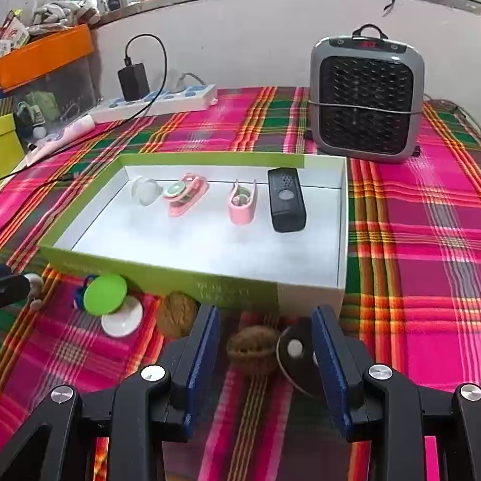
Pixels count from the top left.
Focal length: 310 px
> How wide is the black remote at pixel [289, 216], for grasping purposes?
0.026 meters
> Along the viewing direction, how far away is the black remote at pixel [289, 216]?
0.236 meters
